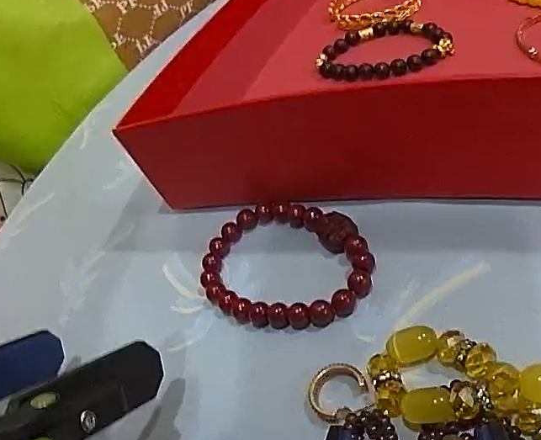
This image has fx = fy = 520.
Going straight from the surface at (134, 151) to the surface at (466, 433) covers 16.3 cm.
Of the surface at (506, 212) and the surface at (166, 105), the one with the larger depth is the surface at (166, 105).
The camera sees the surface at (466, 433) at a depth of 11.5 cm.
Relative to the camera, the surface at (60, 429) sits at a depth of 11.0 cm.
